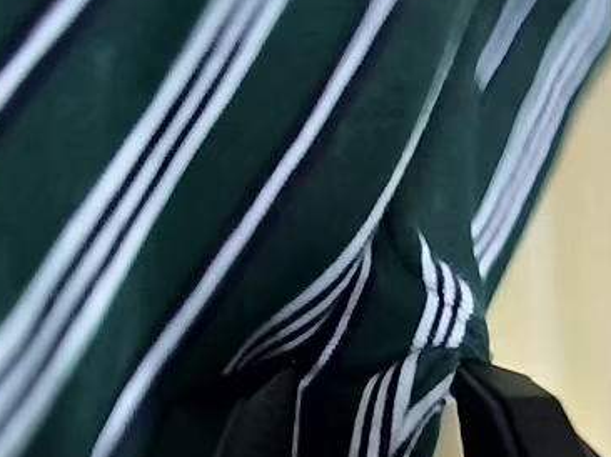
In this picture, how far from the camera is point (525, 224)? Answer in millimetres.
127 mm
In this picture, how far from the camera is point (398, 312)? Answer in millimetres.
98 mm
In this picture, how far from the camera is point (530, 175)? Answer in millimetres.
131 mm
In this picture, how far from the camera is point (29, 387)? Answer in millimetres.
84 mm
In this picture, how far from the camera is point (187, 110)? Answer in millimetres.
93 mm
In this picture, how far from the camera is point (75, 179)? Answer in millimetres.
90 mm
